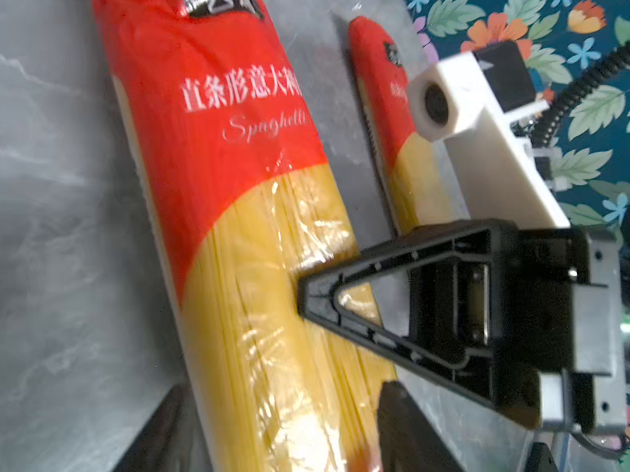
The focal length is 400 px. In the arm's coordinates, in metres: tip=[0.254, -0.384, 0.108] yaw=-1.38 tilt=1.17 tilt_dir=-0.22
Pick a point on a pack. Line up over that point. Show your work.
Pack: pixel (236, 162)
Where the gripper would land: (114, 420)
Error right in the picture ≈ 0.002 m
Error up in the picture ≈ 0.078 m
Picture right, in the arm's axes = (cos(yaw), sin(yaw)) = (cos(-1.38), sin(-1.38)) = (0.190, -0.982)
Picture up, in the arm's axes = (-sin(yaw), cos(yaw)) = (0.982, 0.190)
Move = error right × picture right + error up × picture up = 0.002 × (0.190, -0.982) + 0.078 × (0.982, 0.190) = (0.077, 0.013) m
New position = tip + move = (0.254, -0.384) + (0.077, 0.013) = (0.331, -0.371) m
Distance to move = √(0.077² + 0.013²) = 0.078 m
Already lined up (within 0.02 m)? 0.078 ≥ 0.02, so no
